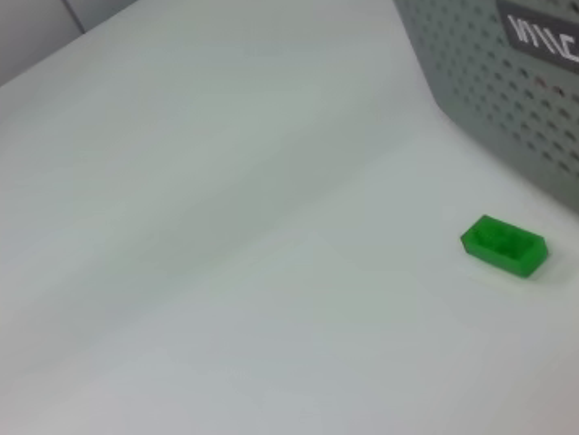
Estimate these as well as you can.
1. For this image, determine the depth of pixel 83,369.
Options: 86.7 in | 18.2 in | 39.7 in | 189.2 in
18.2 in
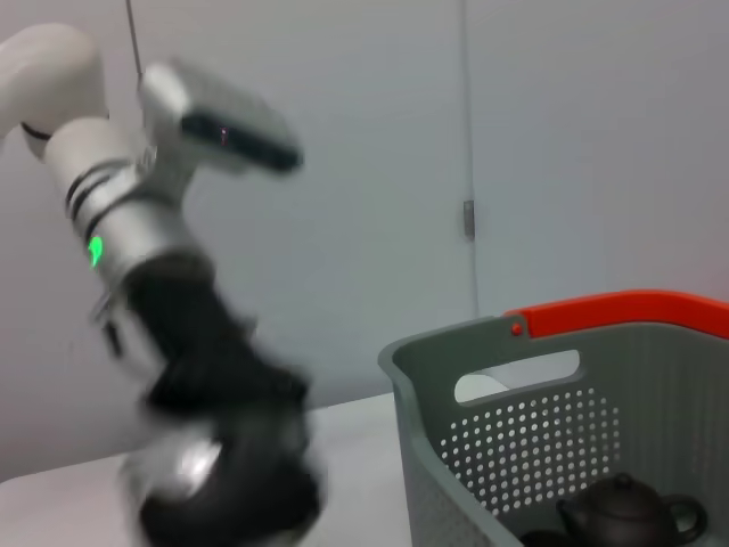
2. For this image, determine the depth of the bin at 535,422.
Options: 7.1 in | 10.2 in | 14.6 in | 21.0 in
21.0 in
